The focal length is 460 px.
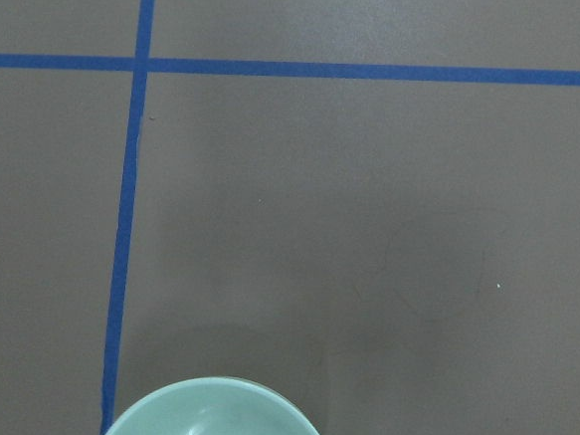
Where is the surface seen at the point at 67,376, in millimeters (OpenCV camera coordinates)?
(-146, 105, 300)

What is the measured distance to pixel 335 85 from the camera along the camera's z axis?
308 millimetres

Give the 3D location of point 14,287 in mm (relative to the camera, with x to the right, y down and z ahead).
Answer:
(-185, 47, 307)

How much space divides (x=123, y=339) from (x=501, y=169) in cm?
27.0

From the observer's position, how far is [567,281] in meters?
0.290

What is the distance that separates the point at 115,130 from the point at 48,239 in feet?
0.283

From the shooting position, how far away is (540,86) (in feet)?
0.987

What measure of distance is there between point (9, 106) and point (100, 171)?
0.268 feet

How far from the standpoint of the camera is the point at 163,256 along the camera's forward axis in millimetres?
304

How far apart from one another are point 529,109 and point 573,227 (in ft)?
0.265

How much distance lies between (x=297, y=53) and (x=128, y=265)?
0.182 meters

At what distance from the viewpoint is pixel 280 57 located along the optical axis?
0.312 m

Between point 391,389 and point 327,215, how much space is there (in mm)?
117

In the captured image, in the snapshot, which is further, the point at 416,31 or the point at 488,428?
the point at 416,31

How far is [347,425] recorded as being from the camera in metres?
0.288

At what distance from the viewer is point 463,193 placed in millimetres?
298

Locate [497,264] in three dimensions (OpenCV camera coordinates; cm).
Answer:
(13.3, 3.0, 29.3)

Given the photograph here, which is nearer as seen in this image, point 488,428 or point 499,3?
point 488,428

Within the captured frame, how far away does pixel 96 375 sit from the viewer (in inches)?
11.77

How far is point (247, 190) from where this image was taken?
30.5cm
